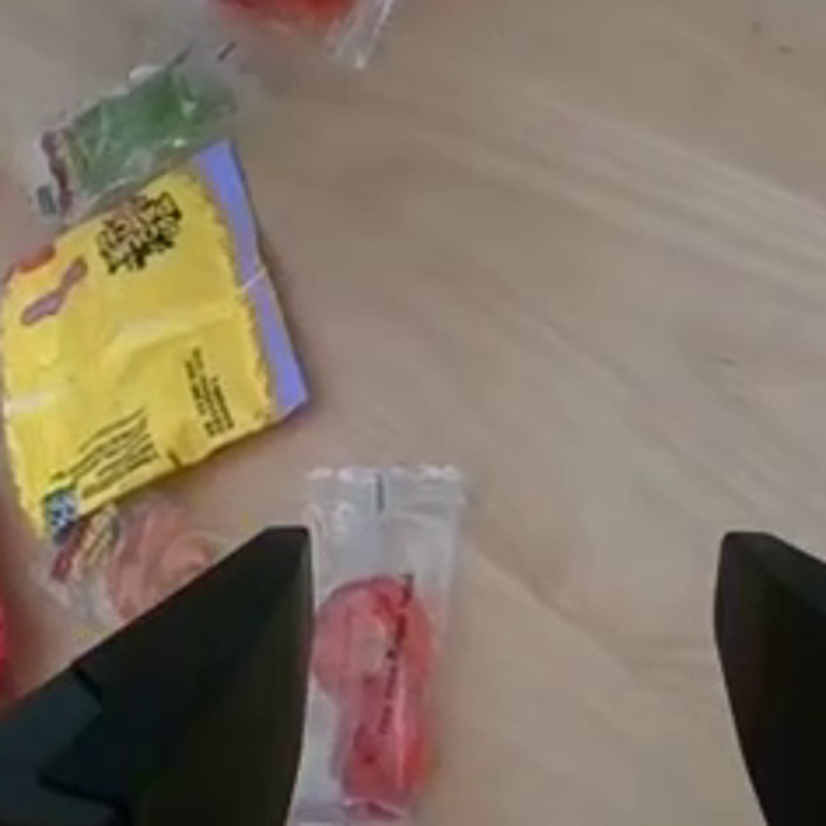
Operator: Width across the yellow candy packet seen at 148,365, please. (in centimeters) Roughly is fine. Leave out the unit.
Robot: 8
Operator: the depth at the yellow candy packet seen at 148,365, in centimeters? Roughly is fine. Leave out the unit.
Robot: 27
